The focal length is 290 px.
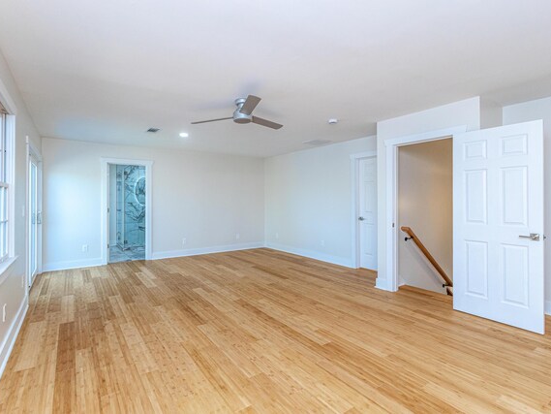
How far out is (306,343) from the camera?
2.62 m

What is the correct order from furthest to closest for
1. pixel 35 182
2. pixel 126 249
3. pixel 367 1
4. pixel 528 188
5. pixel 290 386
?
pixel 126 249
pixel 35 182
pixel 528 188
pixel 290 386
pixel 367 1

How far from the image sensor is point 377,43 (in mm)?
2145

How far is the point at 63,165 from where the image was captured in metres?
5.39

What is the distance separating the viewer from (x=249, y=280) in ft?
15.3

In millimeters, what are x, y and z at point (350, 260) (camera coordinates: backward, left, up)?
(-5662, -1454, -1043)

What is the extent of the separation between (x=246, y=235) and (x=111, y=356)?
537 cm

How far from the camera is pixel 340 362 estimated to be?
2318mm

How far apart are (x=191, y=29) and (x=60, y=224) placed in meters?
5.11

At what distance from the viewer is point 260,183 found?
7935mm

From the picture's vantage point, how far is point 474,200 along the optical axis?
3.30 m

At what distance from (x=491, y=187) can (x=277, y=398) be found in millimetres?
3016

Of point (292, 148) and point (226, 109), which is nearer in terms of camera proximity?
point (226, 109)

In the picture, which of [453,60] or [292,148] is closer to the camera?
[453,60]

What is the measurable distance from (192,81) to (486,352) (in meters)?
3.61

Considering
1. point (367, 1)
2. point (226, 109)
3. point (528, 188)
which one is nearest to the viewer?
point (367, 1)

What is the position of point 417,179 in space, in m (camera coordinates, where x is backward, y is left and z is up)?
(-4.68, -2.29, 0.44)

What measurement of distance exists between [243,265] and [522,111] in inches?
192

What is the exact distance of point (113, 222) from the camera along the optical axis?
771 cm

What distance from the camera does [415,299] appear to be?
3.81 m

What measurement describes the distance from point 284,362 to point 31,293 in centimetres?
390

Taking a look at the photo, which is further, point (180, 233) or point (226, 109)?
point (180, 233)

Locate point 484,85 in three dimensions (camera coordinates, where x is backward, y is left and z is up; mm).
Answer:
(-2959, -2123, 1231)
